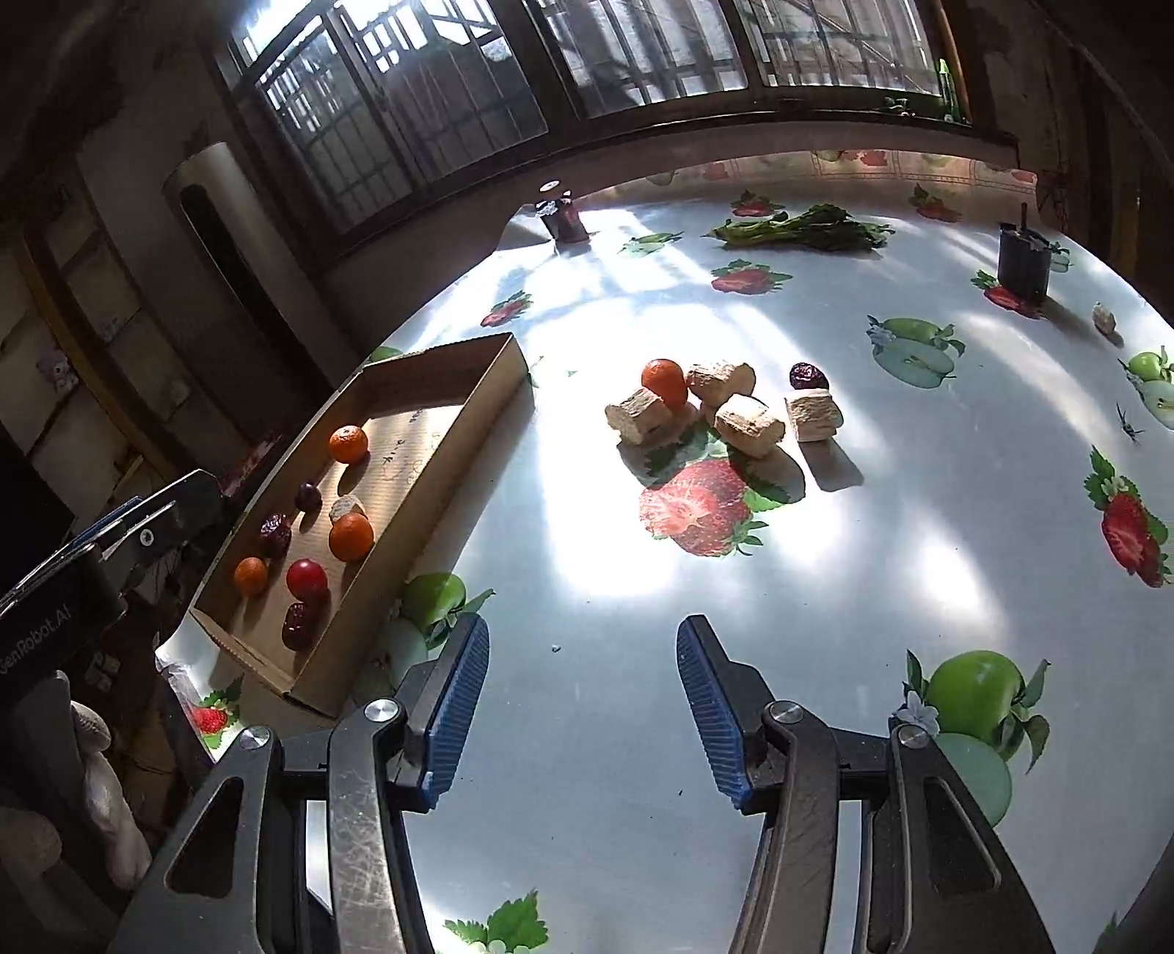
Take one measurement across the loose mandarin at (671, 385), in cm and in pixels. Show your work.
Actual span: about 3.1 cm
Edge pixels: (647, 363), (687, 399)
Apparent span = sqrt((687 - 647)^2 + (399 - 363)^2) = 54 px
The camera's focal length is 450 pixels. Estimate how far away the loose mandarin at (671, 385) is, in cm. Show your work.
Depth = focal length * actual span / apparent span = 450 * 3.1 / 54 = 25.8 cm
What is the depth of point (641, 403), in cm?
23.9
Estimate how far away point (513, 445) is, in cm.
30.0
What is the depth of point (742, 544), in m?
0.193
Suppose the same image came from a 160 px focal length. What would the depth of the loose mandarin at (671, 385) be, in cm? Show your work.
Depth = focal length * actual span / apparent span = 160 * 3.1 / 54 = 9.2 cm
